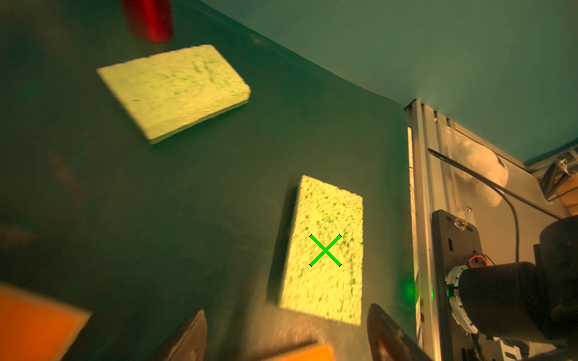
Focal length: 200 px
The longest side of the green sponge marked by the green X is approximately 11 centimeters.
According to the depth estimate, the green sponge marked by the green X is 19 centimeters from the camera.
